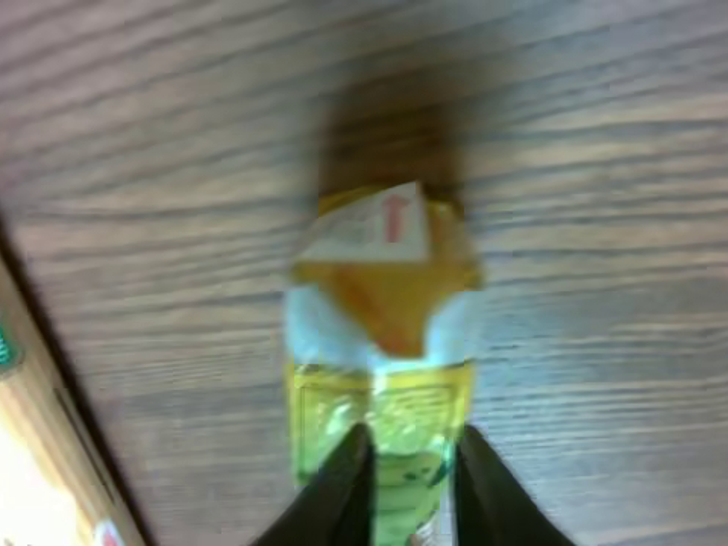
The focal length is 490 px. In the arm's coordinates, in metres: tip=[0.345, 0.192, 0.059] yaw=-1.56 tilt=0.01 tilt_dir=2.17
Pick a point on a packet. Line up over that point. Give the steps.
Packet: pixel (382, 298)
Where the gripper would land: (410, 451)
Gap right in the image ≈ -0.005 m
Gap up in the image ≈ 0.028 m
Image right, in the arm's axes = (cos(yaw), sin(yaw)) = (cos(-1.56), sin(-1.56)) = (0.011, -1.000)
Image up, in the arm's axes = (-sin(yaw), cos(yaw)) = (1.000, 0.011)
Move = gap right * image right + gap up * image up = -0.005 * (0.011, -1.000) + 0.028 * (1.000, 0.011) = (0.028, 0.005) m
Goal = tip + move = (0.345, 0.192) + (0.028, 0.005) = (0.373, 0.197) m
Distance to move = sqrt(0.028^2 + 0.005^2) = 0.028 m
Lined up before the move (within 0.02 m)? 0.028 >= 0.02, so no
